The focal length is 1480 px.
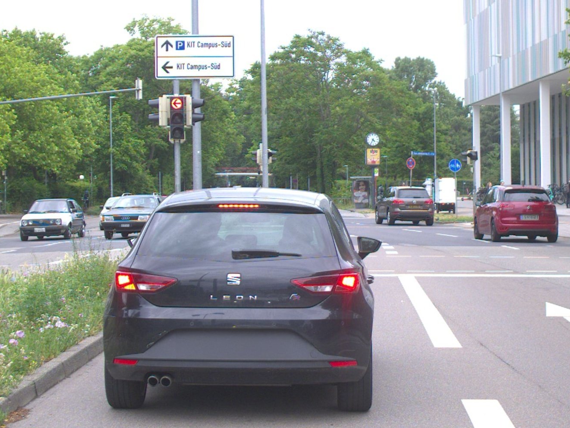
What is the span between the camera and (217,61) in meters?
32.3

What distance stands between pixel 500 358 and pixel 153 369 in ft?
16.0

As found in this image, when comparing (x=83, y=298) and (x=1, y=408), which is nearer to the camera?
(x=1, y=408)

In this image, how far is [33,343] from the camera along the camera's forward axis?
37.8 ft

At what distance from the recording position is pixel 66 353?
11590mm

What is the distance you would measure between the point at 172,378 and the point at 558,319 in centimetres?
845

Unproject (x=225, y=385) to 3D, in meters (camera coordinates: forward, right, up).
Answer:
(8.61, -0.34, -0.99)

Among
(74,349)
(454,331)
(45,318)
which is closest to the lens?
(74,349)

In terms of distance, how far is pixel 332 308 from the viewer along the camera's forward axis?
8.60 meters

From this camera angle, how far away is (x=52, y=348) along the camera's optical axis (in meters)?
11.3

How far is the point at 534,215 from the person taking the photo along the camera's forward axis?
130ft

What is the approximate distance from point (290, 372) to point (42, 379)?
2.22 metres

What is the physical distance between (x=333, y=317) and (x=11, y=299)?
6.96 metres

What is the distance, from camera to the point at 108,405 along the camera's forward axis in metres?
9.62

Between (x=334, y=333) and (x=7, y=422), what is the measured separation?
201cm

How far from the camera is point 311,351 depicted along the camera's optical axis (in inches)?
339

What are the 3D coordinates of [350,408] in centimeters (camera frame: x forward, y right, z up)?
(921, 41, -120)

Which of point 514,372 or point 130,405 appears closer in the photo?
point 130,405

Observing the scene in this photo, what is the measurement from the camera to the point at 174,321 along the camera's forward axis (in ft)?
28.8

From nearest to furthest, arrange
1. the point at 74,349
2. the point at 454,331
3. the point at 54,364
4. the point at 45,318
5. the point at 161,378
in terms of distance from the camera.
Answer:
the point at 161,378 < the point at 54,364 < the point at 74,349 < the point at 45,318 < the point at 454,331

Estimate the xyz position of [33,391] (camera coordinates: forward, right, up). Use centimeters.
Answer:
(967, -164, -115)

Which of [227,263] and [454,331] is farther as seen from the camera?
[454,331]

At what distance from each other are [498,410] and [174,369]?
247 cm
